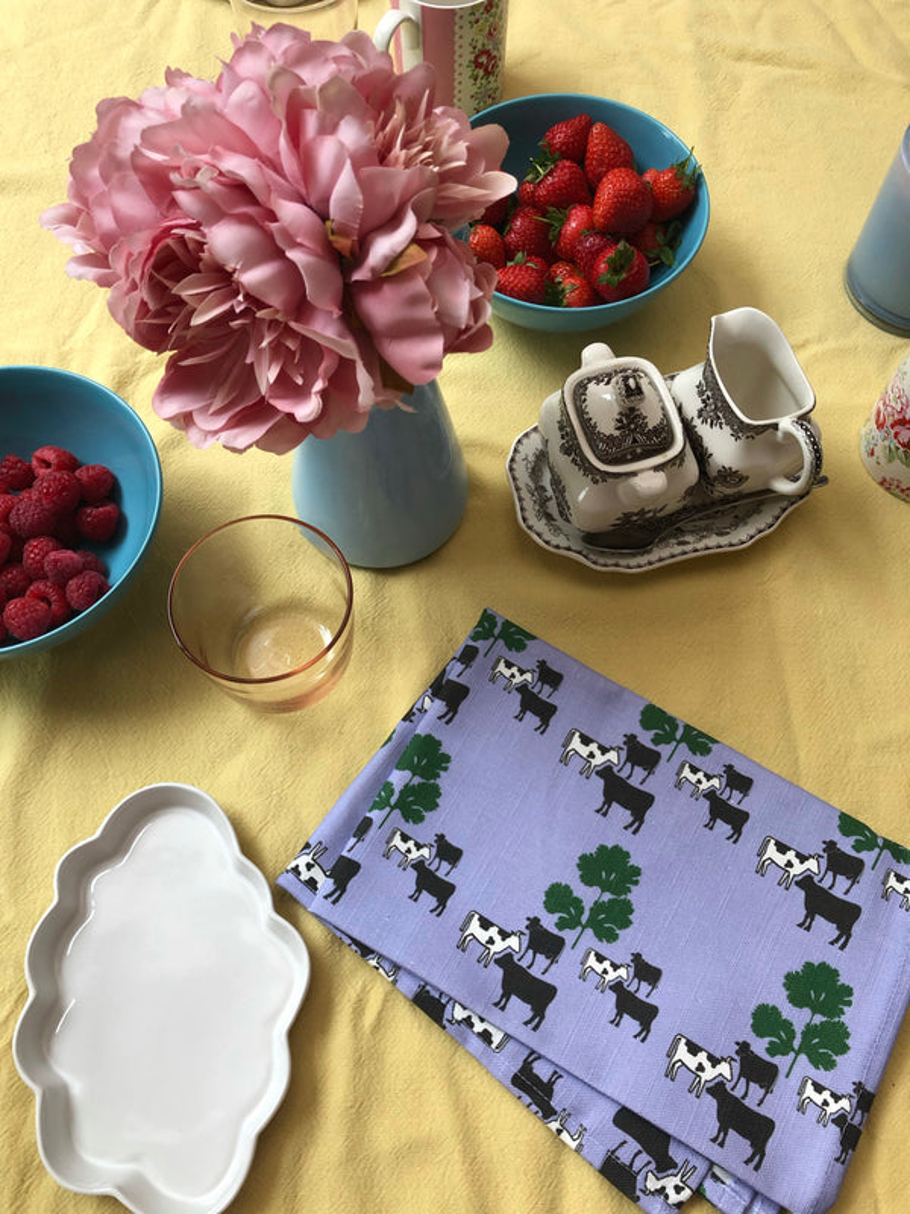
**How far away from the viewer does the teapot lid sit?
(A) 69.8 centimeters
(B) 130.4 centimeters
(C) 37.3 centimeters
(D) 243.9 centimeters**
A

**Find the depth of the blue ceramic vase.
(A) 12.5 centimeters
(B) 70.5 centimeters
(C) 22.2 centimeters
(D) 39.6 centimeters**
B

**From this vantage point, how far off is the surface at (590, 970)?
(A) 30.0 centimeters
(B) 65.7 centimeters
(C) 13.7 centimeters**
B

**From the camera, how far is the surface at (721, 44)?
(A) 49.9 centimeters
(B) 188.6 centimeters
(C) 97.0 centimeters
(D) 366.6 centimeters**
C

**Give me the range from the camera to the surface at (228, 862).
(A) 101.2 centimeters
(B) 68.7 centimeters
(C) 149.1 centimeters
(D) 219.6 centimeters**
B

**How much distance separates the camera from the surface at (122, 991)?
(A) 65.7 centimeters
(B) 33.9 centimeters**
A

